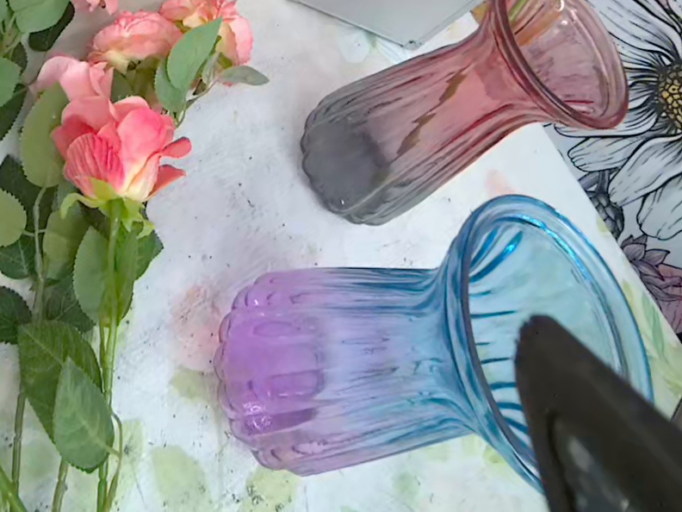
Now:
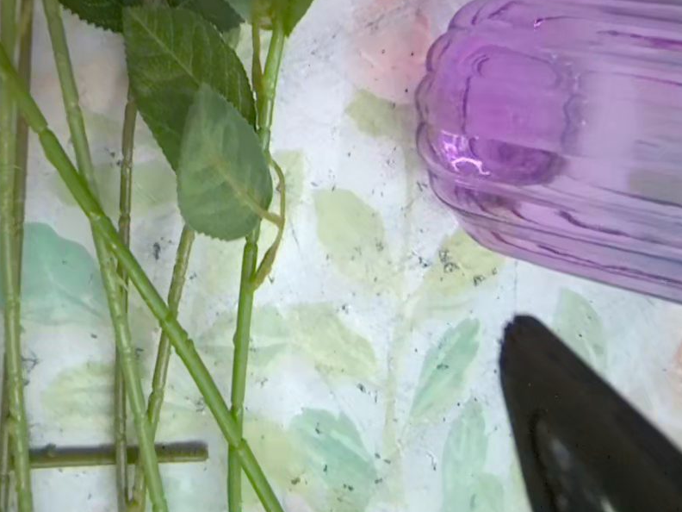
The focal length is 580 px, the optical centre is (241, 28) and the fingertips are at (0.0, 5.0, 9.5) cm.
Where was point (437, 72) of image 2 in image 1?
[227, 342]
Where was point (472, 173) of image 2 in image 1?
[249, 407]
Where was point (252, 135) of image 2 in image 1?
[100, 395]
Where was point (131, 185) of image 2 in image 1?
[20, 461]
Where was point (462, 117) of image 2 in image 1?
[248, 369]
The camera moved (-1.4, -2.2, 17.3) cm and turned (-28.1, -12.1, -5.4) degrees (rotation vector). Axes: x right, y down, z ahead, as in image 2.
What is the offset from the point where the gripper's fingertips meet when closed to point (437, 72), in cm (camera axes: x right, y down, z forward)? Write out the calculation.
In image 1: (227, 342)
Lens distortion: small
Without the rotation = (227, 342) rotated by (28.1, 12.1, 5.4) degrees = (333, 36)
Shift in x = 333 - 437 = -104 px
Pixels from centre = 333 - 241 = 92 px
Depth = (focal length * move right - pixels from centre * move ahead) / shift = (580 * (-1.4) - 92 * 17.3) / (-104) = (-812 - 1591.6) / (-104) = -2403.6 / (-104) = 23.1 cm
Right of the camera = (x - centre x) * depth / focal length = (437 - 241) * 23.1 / 580 = 7.8 cm
Down from the camera = (y - centre y) * depth / focal length = (72 - 28) * 23.1 / 580 = 1.8 cm
Offset = (right, down, depth) - fingertips = (7.8, 1.8, 23.1) - (0.0, 5.0, 9.5) = (7.8, -3.2, 13.6) cm
Between the fingers? no
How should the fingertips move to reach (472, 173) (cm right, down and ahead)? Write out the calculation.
In image 1: (249, 407)
Lens distortion: small
Without the rotation = (249, 407) rotated by (28.1, 12.1, 5.4) degrees = (346, 87)
Shift in x = 346 - 472 = -126 px
Pixels from centre = 346 - 241 = 105 px
Depth = (focal length * move right - pixels from centre * move ahead) / shift = (580 * (-1.4) - 105 * 17.3) / (-126) = (-812 - 1816.5) / (-126) = -2628.5 / (-126) = 20.9 cm
Right of the camera ≈ 8.3 cm
Down from the camera ≈ 4.9 cm
Offset = (right, down, depth) - fingertips = (8.3, 4.9, 20.9) - (0.0, 5.0, 9.5) = (8.3, -0.1, 11.4) cm
Between the fingers? no
